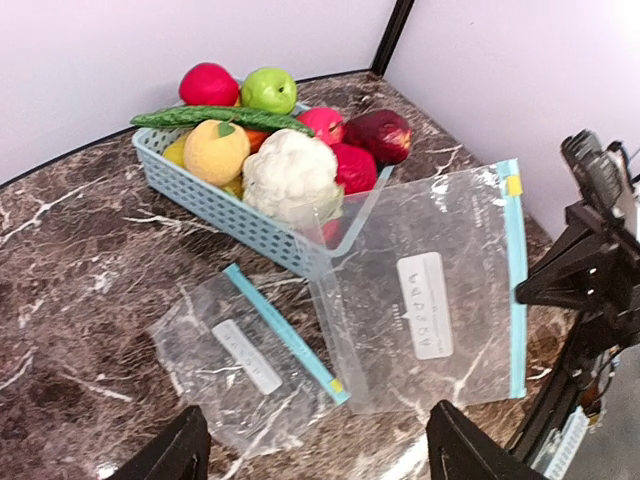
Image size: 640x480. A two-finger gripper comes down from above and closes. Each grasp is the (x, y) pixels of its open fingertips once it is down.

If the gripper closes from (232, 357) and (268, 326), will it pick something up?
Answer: No

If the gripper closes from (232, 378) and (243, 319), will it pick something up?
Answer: Yes

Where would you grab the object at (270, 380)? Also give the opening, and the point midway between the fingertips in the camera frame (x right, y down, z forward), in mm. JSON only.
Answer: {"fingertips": [[229, 374], [263, 344]], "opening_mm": 49, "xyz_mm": [-68, 123, 340]}

